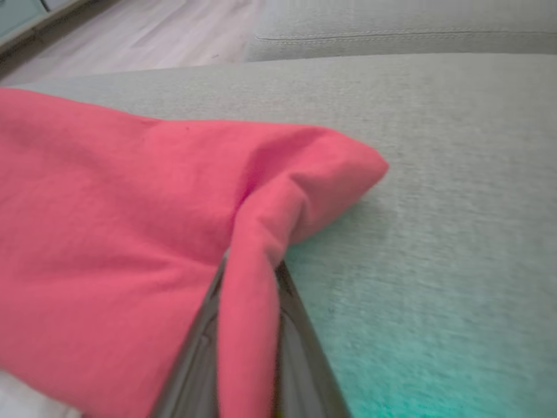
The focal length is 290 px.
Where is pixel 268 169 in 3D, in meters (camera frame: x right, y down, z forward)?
(-0.004, -0.015, 0.110)

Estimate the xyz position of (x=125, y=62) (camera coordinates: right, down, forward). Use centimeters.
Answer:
(-72.9, -69.6, 133.4)

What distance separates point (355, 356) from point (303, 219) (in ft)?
0.15

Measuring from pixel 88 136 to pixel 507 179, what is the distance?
175 millimetres

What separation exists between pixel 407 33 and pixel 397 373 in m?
0.39

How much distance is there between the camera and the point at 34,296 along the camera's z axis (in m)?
0.09

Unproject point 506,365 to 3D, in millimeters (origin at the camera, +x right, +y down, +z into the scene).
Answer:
(65, 44, 81)

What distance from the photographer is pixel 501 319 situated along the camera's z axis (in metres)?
0.09

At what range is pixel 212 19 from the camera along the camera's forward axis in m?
1.55

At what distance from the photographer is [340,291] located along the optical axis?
99 mm

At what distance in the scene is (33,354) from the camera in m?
0.08

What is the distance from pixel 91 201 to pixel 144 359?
64mm

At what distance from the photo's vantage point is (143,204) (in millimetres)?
101

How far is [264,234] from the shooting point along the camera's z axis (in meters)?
0.08

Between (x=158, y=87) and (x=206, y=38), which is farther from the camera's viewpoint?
(x=206, y=38)

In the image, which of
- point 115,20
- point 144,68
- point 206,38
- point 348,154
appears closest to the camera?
point 348,154

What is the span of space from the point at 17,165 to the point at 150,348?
0.333ft

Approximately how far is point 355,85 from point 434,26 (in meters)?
0.23

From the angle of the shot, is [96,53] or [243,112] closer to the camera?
[243,112]

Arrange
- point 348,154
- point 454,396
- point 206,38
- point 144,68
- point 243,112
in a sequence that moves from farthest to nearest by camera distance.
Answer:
1. point 206,38
2. point 144,68
3. point 243,112
4. point 348,154
5. point 454,396

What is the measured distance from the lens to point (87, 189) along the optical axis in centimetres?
10.5

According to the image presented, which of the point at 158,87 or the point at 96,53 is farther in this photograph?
the point at 96,53

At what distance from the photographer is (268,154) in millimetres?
111
